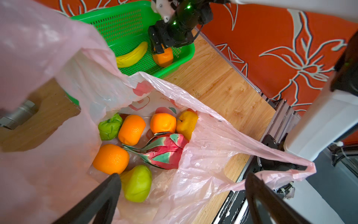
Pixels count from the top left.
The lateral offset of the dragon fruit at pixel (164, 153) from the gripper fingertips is 38 mm left.
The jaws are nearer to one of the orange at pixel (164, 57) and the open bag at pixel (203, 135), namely the open bag.
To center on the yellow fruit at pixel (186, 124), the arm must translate right.
